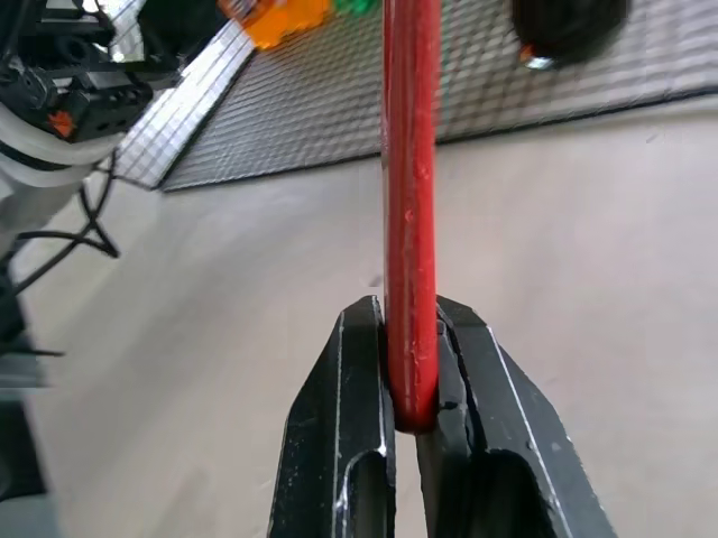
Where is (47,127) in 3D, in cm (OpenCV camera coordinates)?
(-13.7, -6.1, 19.2)

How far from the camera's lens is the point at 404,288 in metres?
0.064

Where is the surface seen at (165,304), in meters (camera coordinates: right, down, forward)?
(-0.135, 0.027, 0.308)

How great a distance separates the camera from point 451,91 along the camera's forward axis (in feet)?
0.843

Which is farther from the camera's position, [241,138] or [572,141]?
[241,138]

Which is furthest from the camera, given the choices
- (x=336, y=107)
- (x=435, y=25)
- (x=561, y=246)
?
(x=336, y=107)

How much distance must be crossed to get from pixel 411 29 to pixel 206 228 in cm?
30.0

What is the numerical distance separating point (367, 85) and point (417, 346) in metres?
0.285

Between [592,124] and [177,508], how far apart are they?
25.4 cm

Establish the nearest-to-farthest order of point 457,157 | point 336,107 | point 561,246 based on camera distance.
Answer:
point 561,246 → point 457,157 → point 336,107

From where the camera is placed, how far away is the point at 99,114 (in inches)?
7.55

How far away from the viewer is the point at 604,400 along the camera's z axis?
133 mm

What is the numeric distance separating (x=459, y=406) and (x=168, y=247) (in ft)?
1.102

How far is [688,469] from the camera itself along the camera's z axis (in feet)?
0.372

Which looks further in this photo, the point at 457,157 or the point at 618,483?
the point at 457,157

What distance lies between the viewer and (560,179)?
0.609 ft

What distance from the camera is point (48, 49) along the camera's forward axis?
7.07 inches

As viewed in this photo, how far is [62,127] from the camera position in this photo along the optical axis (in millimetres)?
191

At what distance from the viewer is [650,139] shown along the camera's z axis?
17.2 centimetres

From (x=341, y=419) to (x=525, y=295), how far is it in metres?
0.123

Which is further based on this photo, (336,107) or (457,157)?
(336,107)

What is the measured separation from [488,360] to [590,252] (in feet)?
0.367

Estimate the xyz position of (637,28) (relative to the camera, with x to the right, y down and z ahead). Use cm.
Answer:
(13.2, -11.2, 20.8)
